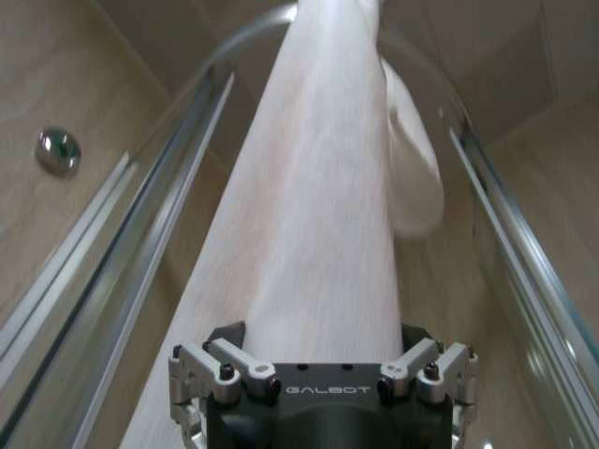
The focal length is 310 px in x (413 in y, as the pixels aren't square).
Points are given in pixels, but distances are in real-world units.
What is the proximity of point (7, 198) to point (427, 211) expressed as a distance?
0.835 m

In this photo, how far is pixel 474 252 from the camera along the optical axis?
1.047 m

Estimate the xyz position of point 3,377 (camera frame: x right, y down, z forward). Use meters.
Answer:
(-0.516, 0.191, 0.523)

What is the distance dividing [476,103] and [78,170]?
1328 millimetres

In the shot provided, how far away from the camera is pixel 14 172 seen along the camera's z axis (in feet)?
2.225

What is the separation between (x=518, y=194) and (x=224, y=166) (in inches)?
44.51

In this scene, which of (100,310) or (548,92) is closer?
(100,310)

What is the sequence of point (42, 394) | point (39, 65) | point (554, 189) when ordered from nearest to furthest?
point (42, 394)
point (39, 65)
point (554, 189)

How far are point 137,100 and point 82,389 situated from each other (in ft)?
3.196

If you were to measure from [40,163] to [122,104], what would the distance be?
1.081 ft

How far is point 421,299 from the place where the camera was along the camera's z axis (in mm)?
1078

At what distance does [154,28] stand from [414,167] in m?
1.075

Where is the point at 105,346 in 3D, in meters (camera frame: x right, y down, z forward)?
(-0.195, 0.087, 0.299)

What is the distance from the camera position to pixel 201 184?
1.176m

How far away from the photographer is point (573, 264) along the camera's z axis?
85.6 cm

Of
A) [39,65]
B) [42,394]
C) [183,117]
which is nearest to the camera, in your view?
[42,394]

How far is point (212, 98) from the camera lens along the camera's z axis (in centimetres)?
65.1

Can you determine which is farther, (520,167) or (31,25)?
(520,167)

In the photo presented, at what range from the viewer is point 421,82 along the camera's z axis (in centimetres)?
75.8

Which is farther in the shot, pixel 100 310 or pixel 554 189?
pixel 554 189

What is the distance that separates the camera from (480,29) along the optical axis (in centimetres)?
102.5

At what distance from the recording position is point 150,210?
1.424ft

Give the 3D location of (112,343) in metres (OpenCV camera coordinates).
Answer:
(-0.189, 0.085, 0.300)
